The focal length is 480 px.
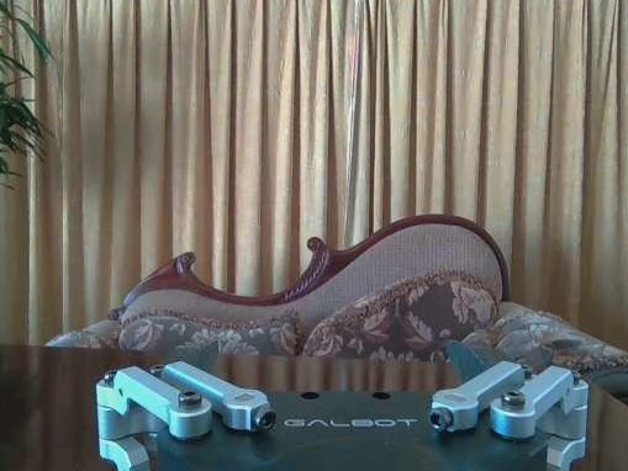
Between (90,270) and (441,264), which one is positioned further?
(90,270)

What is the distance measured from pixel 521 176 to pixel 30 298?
278.6cm

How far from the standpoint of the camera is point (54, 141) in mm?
2661

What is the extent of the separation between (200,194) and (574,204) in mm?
2007

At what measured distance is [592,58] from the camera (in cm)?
254.6

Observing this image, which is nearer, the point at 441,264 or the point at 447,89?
the point at 441,264

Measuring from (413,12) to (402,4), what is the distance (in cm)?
7.5

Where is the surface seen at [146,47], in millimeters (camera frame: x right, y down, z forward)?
(-915, -1028, 2623)

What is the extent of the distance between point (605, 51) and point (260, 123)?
6.108 feet

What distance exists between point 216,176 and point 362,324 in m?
1.280

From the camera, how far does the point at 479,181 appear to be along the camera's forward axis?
2605 mm

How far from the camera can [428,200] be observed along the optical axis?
2624 mm

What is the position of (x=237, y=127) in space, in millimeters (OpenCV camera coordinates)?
(-413, -585, 2615)

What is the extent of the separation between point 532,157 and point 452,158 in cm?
42.2

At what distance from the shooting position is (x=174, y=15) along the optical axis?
8.558 ft

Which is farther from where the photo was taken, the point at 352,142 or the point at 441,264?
the point at 352,142

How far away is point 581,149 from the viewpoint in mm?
2557

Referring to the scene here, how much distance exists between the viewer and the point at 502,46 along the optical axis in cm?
256.5

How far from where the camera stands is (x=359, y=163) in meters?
2.586

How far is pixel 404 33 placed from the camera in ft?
8.480

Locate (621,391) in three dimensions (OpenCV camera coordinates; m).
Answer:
(0.743, 0.378, 1.160)
